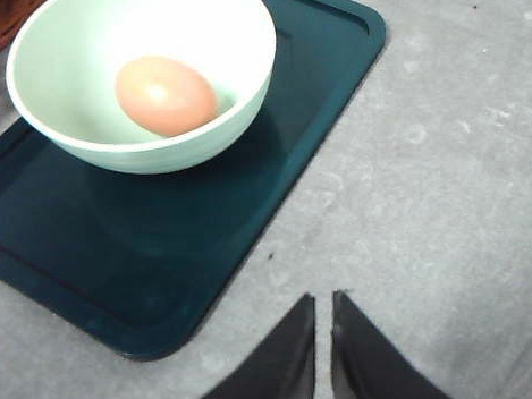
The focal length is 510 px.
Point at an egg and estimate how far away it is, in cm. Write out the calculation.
Pixel: (162, 94)
Endpoints: (117, 95), (214, 95)
Span in pixels = 214 - 117 = 97 px
Real span ≈ 5.0 cm
Depth = focal length · real span / span in pixels = 510 · 5.0 / 97 = 26.3 cm
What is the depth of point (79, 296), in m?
0.253
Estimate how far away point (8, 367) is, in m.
0.240
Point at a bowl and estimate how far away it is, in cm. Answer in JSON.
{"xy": [188, 13], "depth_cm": 30.0}
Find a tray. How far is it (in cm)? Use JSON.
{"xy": [127, 255], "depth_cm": 26.7}
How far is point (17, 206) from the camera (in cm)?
28.1
